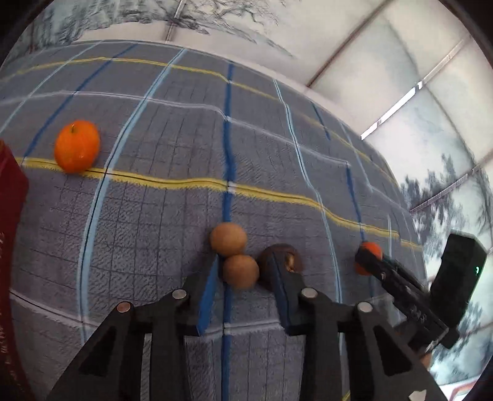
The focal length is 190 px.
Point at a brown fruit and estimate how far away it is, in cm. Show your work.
Location: (228, 237)
Edges: (211, 232), (244, 246)
Size in pixels = sqrt((244 - 211)^2 + (246 - 232)^2) = 36 px
Real size ≈ 2.4 cm
Distance from the camera = focal length * real size / size in pixels = 190 * 2.4 / 36 = 12.7 cm
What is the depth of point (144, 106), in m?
0.159
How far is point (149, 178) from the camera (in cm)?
13.1
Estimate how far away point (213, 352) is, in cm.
9.7
